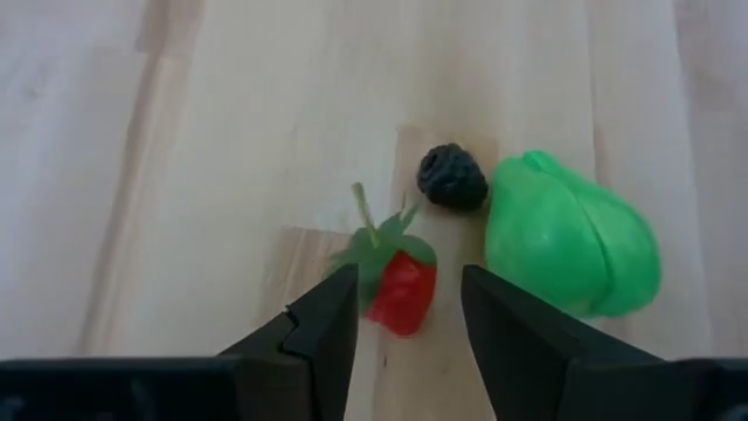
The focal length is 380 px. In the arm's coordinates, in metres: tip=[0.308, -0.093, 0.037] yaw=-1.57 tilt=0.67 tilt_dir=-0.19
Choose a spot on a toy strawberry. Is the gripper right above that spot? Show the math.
Toy strawberry: pixel (399, 284)
Going straight down, the gripper lands at: (392, 292)
Gap right in the picture: about 0.002 m
Gap up in the picture: about 0.002 m
Picture right, in the arm's axes = (cos(yaw), sin(yaw)) = (cos(-1.57), sin(-1.57)) = (0.001, -1.000)
Picture up, in the arm's axes = (-sin(yaw), cos(yaw)) = (1.000, 0.001)
Move = gap right * picture right + gap up * picture up = 0.002 * (0.001, -1.000) + 0.002 * (1.000, 0.001) = (0.002, -0.002) m
Target = tip + move = (0.308, -0.093) + (0.002, -0.002) = (0.310, -0.095) m
Distance to move = sqrt(0.002^2 + (-0.002)^2) = 0.003 m
Lined up (within 0.02 m)? 0.003 < 0.02, so yes
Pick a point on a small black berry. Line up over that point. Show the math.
Small black berry: pixel (452, 179)
Going straight down, the gripper lands at: (392, 292)
Gap right in the picture: about 0.025 m
Gap up in the picture: about 0.045 m
Picture right, in the arm's axes = (cos(yaw), sin(yaw)) = (cos(-1.57), sin(-1.57)) = (0.001, -1.000)
Picture up, in the arm's axes = (-sin(yaw), cos(yaw)) = (1.000, 0.001)
Move = gap right * picture right + gap up * picture up = 0.025 * (0.001, -1.000) + 0.045 * (1.000, 0.001) = (0.045, -0.025) m
Target = tip + move = (0.308, -0.093) + (0.045, -0.025) = (0.353, -0.118) m
Distance to move = sqrt(0.045^2 + (-0.025)^2) = 0.051 m
Lined up already (within 0.02 m)? 0.051 >= 0.02, so no
